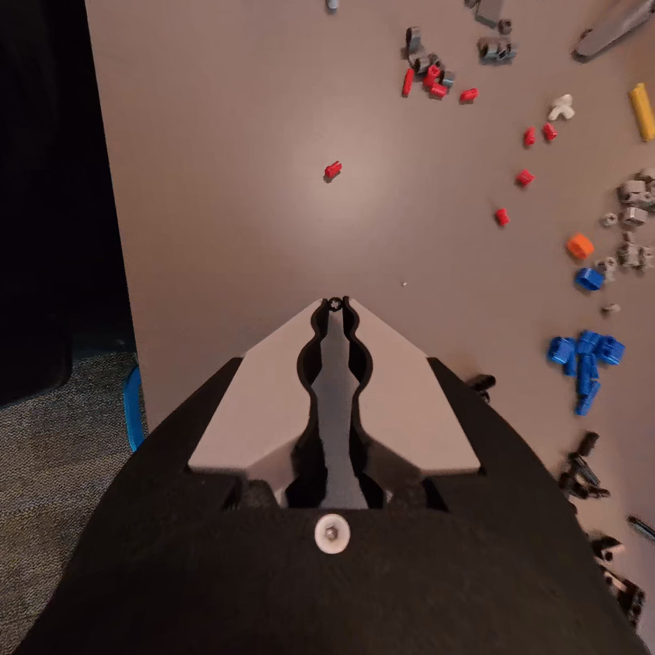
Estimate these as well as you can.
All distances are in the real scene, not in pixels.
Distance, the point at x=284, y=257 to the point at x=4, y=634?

About 1.231 m.

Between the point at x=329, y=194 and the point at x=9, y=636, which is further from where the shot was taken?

The point at x=9, y=636.

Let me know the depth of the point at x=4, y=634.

About 0.738 m.

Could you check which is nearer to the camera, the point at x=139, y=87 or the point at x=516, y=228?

The point at x=139, y=87.

